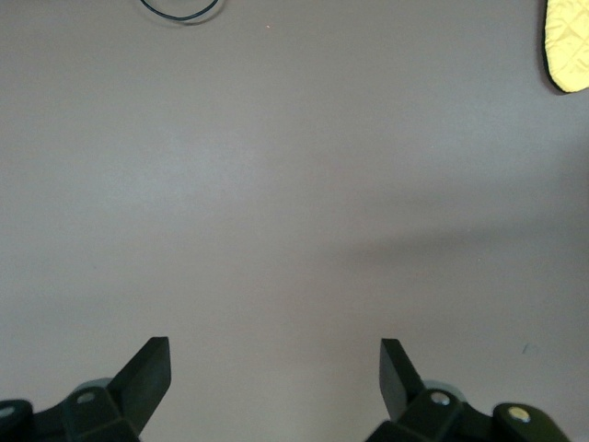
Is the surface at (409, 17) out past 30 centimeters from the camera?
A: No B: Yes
B

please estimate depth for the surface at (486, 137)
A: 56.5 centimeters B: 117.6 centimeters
A

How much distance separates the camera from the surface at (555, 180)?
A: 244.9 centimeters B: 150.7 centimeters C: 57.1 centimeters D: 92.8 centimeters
C

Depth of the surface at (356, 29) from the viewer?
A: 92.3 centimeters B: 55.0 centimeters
B

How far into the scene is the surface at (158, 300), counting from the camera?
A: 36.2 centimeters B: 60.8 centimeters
B

